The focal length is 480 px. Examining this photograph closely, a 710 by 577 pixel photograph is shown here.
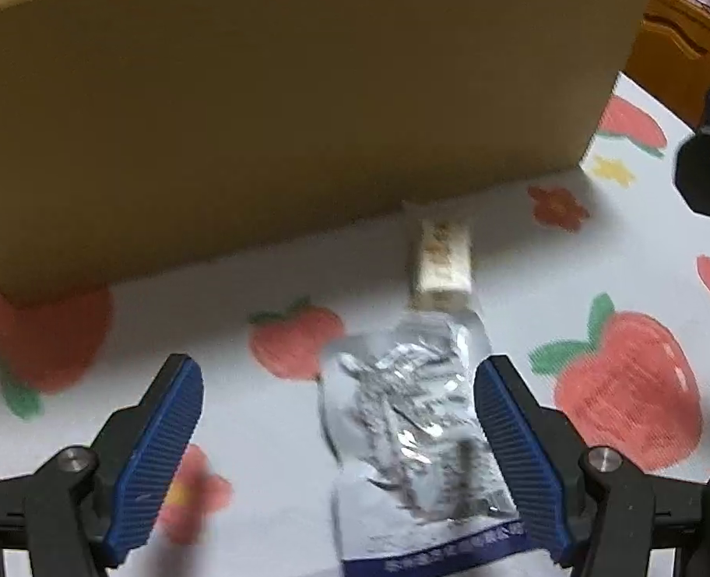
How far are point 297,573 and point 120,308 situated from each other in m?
0.12

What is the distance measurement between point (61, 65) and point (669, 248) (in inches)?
11.07

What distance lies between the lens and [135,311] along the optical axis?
0.17 m

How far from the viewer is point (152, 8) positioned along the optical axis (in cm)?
10.0

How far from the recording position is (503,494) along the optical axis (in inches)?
5.37

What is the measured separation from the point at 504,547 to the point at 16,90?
196 mm

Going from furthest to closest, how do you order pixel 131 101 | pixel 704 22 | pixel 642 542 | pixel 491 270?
pixel 704 22
pixel 491 270
pixel 131 101
pixel 642 542

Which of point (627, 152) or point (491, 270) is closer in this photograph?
point (491, 270)

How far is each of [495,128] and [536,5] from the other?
6.1cm

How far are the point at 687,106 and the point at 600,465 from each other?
1.37 meters

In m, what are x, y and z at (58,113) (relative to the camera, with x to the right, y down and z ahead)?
(-0.086, -0.049, 0.112)

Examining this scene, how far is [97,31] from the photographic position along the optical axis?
9.9 cm

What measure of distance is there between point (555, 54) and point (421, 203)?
0.301 ft

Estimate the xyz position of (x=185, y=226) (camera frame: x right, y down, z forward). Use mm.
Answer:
(-63, -23, 170)

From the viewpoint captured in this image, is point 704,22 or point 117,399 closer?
point 117,399

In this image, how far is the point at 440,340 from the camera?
159 mm

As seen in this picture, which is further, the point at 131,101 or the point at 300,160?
the point at 300,160

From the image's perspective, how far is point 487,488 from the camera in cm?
13.6

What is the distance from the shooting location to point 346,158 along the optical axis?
0.18 m

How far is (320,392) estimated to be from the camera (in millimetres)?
162

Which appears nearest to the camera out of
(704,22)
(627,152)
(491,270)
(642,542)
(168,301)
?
(642,542)

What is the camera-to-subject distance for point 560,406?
0.16 m

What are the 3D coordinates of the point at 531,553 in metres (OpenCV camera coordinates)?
(0.057, 0.087, 0.130)
